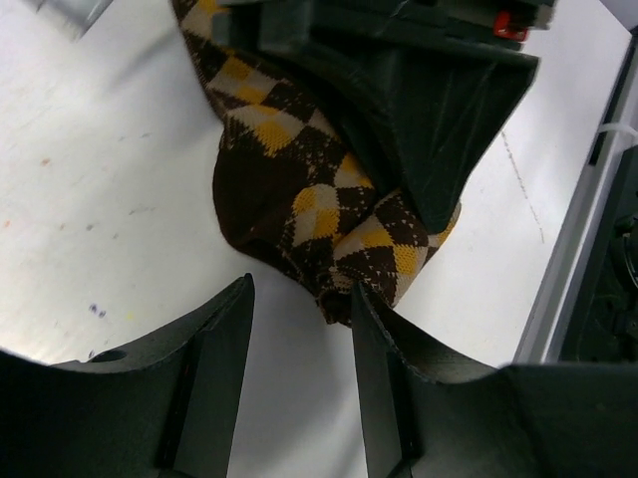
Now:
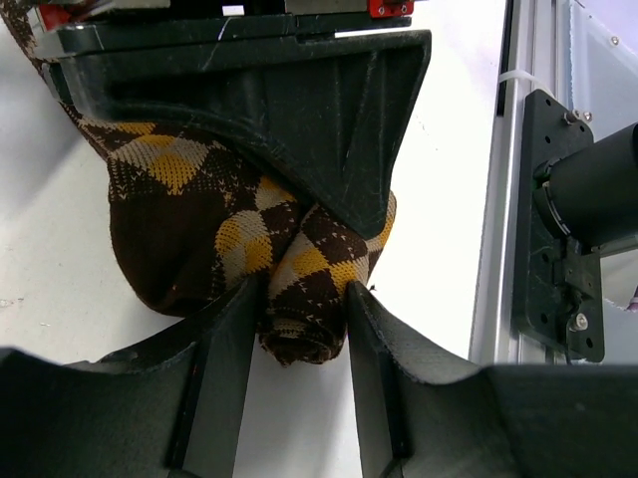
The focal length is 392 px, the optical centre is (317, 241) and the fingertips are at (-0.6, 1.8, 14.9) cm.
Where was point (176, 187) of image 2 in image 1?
[272, 150]
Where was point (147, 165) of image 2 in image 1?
[253, 126]
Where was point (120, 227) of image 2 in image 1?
[221, 171]
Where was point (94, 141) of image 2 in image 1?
[215, 102]
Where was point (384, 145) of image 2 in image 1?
[468, 153]
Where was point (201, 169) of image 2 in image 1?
[295, 140]
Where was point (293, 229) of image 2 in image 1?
[364, 210]
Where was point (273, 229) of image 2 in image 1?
[344, 205]
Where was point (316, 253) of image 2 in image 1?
[383, 232]
